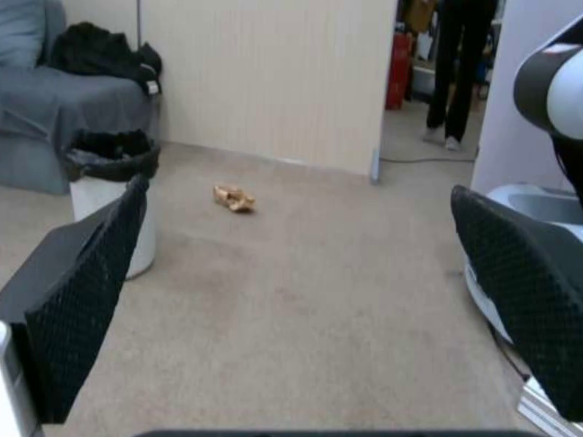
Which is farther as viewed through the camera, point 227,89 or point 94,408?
point 227,89

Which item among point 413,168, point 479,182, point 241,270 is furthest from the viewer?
point 413,168

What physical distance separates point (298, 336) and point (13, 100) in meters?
1.184

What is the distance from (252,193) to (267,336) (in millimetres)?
757

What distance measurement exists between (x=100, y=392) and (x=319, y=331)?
47.7cm

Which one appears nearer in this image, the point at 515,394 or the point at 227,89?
the point at 515,394

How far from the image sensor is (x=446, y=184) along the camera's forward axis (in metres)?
1.937

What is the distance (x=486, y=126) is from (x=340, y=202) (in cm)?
76.0

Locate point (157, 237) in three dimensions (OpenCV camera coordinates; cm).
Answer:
(-43.3, 4.7, 114.4)

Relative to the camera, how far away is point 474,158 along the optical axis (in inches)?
96.41

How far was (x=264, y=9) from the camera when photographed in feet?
5.823

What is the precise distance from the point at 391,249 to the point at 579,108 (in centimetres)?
62.8

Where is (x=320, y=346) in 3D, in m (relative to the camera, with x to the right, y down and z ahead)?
(0.065, 0.220, 0.834)

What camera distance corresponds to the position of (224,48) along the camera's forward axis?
184.0 cm

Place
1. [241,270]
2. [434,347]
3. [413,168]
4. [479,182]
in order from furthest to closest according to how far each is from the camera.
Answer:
[413,168] > [479,182] > [241,270] > [434,347]

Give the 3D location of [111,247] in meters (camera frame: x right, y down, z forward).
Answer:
(-0.047, 0.006, 0.092)

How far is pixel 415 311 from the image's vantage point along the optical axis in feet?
3.221

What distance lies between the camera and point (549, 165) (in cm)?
169.2

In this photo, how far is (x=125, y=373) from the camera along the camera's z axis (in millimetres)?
709

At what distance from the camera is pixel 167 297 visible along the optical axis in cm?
91.7

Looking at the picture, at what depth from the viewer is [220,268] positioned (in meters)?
1.045

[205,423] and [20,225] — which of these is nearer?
[205,423]

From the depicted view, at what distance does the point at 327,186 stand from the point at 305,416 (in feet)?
3.639
